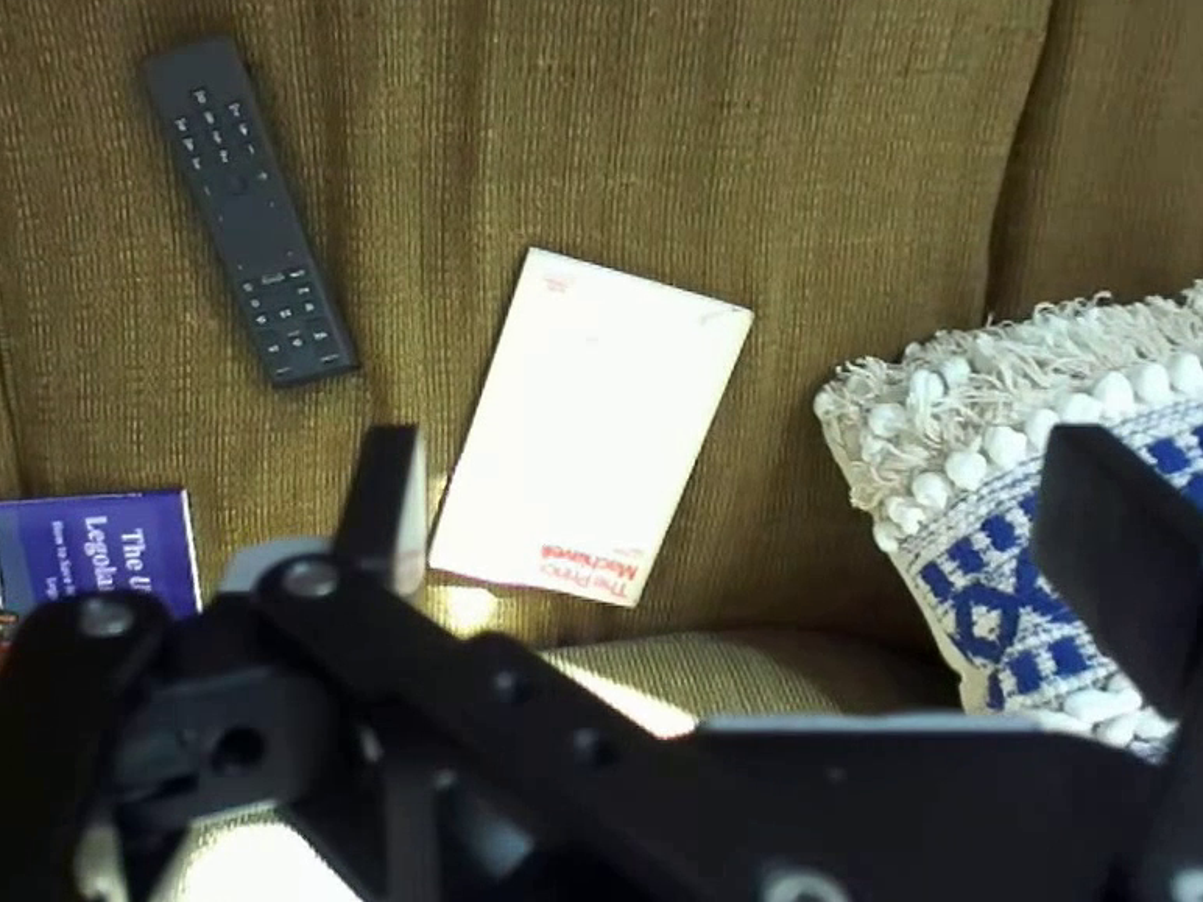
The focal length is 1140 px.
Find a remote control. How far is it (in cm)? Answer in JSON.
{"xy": [197, 81], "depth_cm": 51.9}
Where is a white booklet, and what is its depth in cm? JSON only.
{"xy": [619, 346], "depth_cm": 60.1}
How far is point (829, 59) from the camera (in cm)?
55.9
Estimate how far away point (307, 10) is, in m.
0.524
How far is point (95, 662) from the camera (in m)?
0.100
